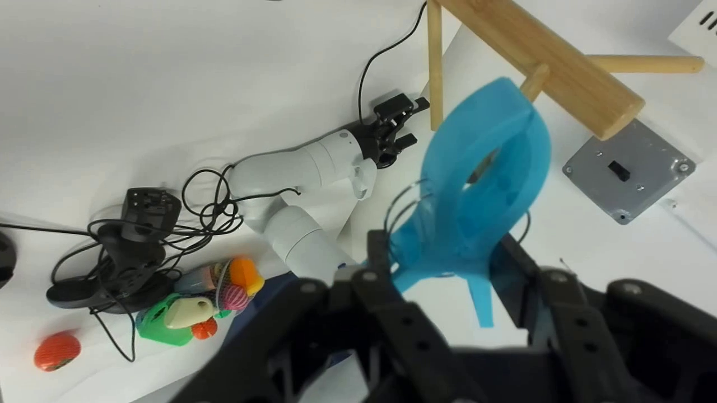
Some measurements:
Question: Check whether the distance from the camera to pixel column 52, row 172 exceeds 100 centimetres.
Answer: no

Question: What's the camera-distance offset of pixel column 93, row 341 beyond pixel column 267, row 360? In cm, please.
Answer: The gap is 67.1 centimetres.

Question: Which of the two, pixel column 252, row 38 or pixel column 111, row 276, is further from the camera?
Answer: That's pixel column 111, row 276.

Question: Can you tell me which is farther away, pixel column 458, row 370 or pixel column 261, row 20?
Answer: Pixel column 261, row 20, it's more distant.

